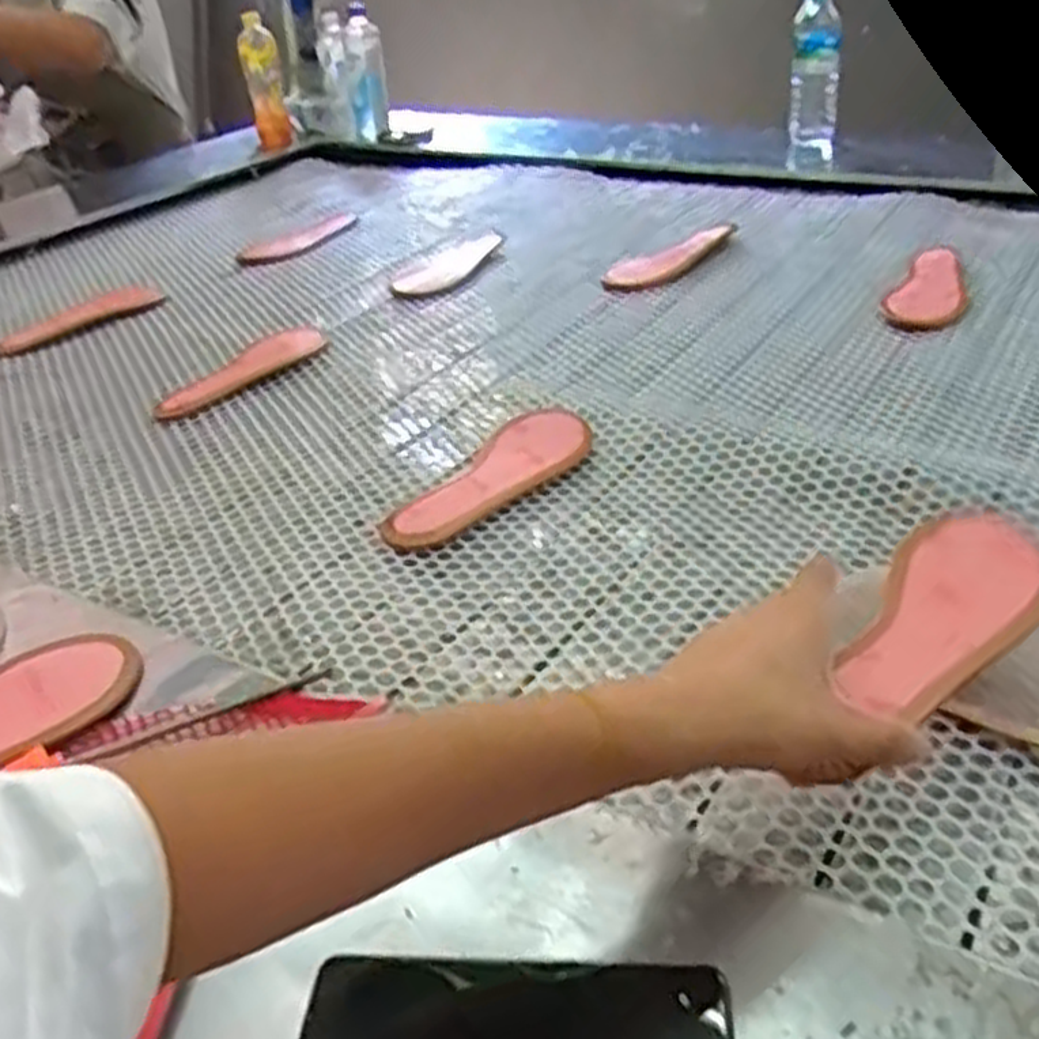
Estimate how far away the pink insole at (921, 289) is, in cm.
107.7
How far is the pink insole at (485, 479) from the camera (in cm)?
81.8
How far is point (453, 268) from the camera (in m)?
1.291
